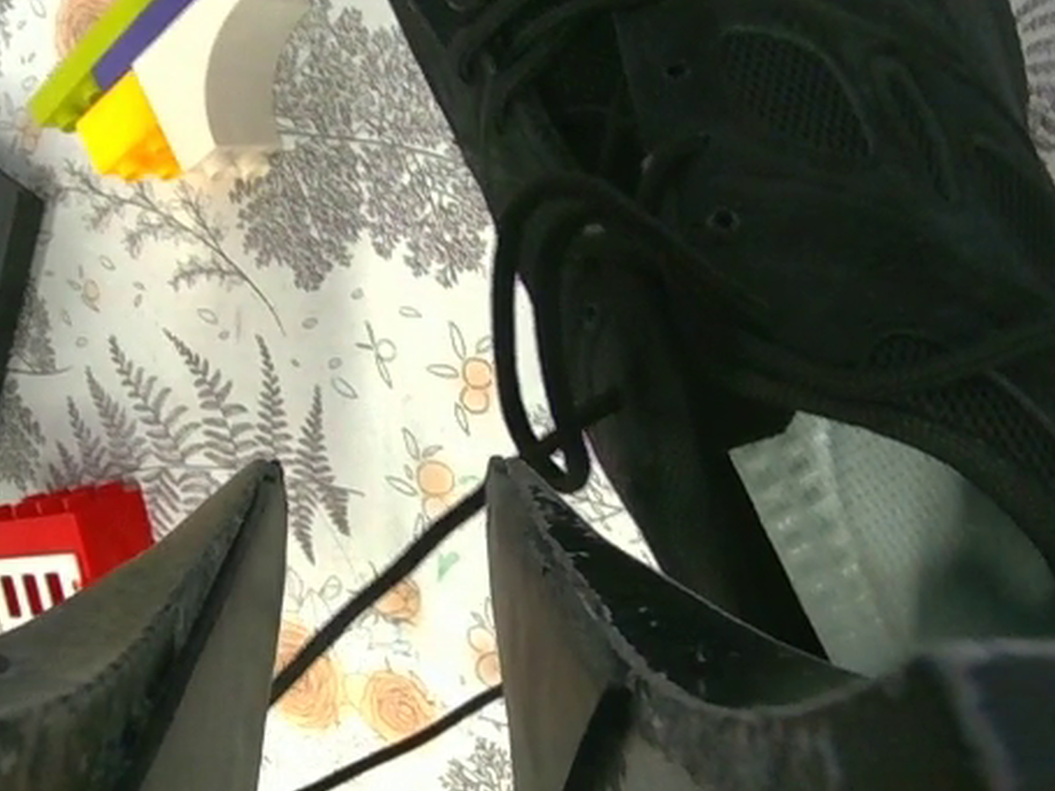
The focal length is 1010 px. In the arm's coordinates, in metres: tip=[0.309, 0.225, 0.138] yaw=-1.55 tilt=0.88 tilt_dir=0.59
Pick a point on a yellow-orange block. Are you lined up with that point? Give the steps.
Yellow-orange block: pixel (131, 154)
Going straight down, the gripper lands at: (675, 354)
Offset right in the image ~ -0.164 m
Offset up in the image ~ 0.053 m
Image right, in the arm's axes = (cos(yaw), sin(yaw)) = (cos(-1.55), sin(-1.55)) = (0.021, -1.000)
Image up, in the arm's axes = (-sin(yaw), cos(yaw)) = (1.000, 0.021)
Move = offset right * image right + offset up * image up = -0.164 * (0.021, -1.000) + 0.053 * (1.000, 0.021) = (0.050, 0.165) m
New position = tip + move = (0.309, 0.225) + (0.050, 0.165) = (0.359, 0.390) m
Distance to move = sqrt(0.050**2 + 0.165**2) = 0.172 m
Lined up (within 0.02 m)? 0.172 >= 0.02, so no
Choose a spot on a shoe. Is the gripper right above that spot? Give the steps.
Shoe: pixel (868, 414)
Going straight down, the gripper lands at: (675, 354)
Offset right in the image ~ 0.060 m
Offset up in the image ~ 0.011 m (as if seen from straight overhead; perspective puts the point's pixel below the landing spot)
Image right, in the arm's axes = (cos(yaw), sin(yaw)) = (cos(-1.55), sin(-1.55)) = (0.021, -1.000)
Image up, in the arm's axes = (-sin(yaw), cos(yaw)) = (1.000, 0.021)
Move = offset right * image right + offset up * image up = 0.060 * (0.021, -1.000) + 0.011 * (1.000, 0.021) = (0.012, -0.060) m
New position = tip + move = (0.309, 0.225) + (0.012, -0.060) = (0.321, 0.165) m
Distance to move = sqrt(0.012**2 + (-0.060)**2) = 0.061 m
Lined up (within 0.02 m)? 0.061 >= 0.02, so no
